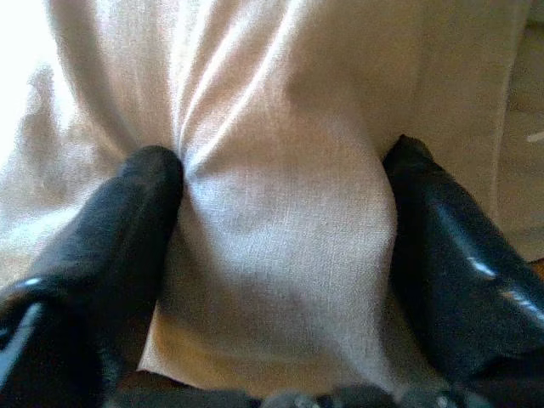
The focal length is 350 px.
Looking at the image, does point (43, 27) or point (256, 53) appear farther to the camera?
point (43, 27)

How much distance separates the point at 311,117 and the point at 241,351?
54 mm

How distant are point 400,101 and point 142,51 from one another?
0.208 ft

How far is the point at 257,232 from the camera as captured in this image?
0.070 meters

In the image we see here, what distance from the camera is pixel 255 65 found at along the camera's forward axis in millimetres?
66

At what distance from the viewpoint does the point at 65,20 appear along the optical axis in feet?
0.276

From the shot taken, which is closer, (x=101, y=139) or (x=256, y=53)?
(x=256, y=53)

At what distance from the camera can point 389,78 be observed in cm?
7.4

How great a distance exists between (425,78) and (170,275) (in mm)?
79

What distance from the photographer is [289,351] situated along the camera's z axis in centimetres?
7.3

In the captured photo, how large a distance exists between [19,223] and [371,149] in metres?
0.096

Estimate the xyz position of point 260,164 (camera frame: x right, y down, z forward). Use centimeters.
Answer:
(-0.2, -0.8, 7.0)

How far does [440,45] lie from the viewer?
3.22 inches

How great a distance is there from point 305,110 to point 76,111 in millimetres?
61

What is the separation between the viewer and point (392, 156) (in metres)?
0.077

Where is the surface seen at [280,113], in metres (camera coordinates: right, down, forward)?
(0.002, -0.017, 0.064)

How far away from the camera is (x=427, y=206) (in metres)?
0.063

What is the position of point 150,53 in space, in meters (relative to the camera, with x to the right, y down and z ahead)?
(-0.029, -0.036, 0.081)

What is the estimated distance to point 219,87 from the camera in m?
0.071

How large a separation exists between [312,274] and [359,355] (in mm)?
19
